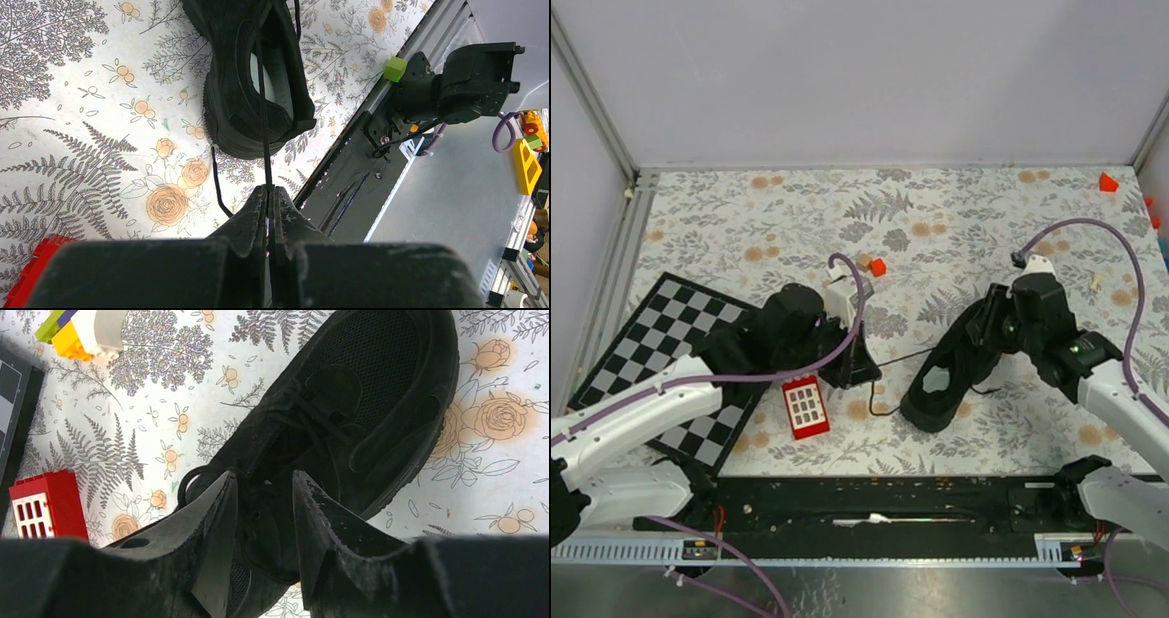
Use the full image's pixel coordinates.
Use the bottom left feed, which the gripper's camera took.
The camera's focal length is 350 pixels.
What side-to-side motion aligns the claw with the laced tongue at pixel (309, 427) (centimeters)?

That's 2.3 cm right.

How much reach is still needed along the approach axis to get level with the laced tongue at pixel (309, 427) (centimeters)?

3.6 cm in the pointing direction.

